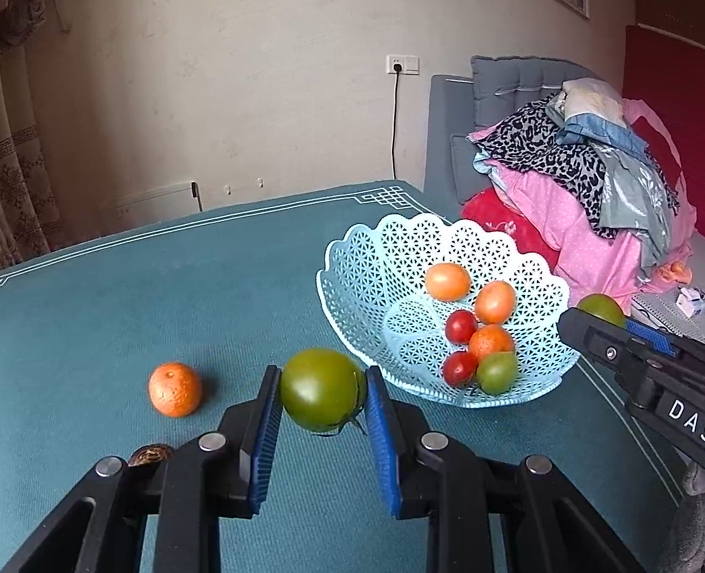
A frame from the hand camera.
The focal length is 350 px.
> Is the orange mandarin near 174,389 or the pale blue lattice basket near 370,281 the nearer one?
the orange mandarin
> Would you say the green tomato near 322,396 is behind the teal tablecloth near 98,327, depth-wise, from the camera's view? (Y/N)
N
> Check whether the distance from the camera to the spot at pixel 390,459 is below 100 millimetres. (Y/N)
Y
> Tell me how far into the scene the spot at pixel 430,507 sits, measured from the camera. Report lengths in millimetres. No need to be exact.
64 millimetres
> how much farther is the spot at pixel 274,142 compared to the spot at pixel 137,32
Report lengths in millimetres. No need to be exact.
512 millimetres
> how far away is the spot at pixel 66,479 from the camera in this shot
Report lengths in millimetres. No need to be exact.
154 millimetres
